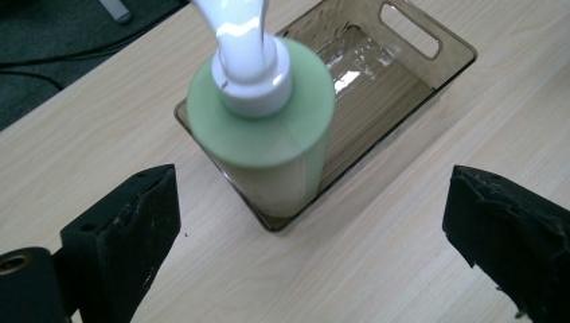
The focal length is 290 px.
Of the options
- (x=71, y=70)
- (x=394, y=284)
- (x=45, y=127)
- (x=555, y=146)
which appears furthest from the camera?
(x=71, y=70)

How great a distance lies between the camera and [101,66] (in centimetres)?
39.2

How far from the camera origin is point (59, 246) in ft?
1.049

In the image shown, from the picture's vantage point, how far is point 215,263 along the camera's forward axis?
306 millimetres

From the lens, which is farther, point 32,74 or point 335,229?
point 32,74

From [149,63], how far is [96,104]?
0.086 m

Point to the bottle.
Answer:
(262, 135)

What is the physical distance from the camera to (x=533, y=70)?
35.4cm

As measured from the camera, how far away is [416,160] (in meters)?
0.327

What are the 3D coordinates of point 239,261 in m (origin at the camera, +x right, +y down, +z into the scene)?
(-0.047, 0.105, 0.305)

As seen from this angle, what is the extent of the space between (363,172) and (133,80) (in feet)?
1.038

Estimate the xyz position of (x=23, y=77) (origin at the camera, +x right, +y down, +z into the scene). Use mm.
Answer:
(-1028, -331, 1139)

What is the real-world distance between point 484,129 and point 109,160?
1.451ft

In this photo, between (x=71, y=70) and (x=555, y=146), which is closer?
(x=555, y=146)

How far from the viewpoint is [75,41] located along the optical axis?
3.866ft

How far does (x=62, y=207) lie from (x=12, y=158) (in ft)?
0.330

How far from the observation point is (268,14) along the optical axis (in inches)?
15.88

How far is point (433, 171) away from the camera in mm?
322
